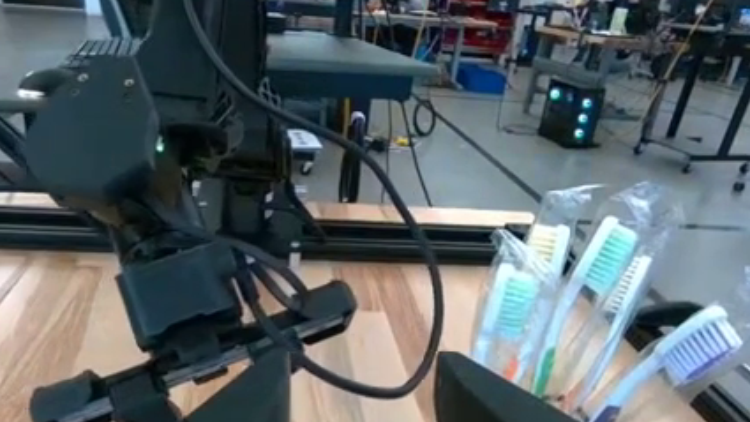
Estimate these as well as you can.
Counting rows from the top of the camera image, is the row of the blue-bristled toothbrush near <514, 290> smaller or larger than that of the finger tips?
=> smaller
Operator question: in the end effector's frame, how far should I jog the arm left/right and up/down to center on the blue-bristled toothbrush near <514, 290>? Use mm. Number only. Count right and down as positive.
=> (64, 22)
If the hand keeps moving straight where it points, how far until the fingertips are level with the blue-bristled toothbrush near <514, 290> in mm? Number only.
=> 97
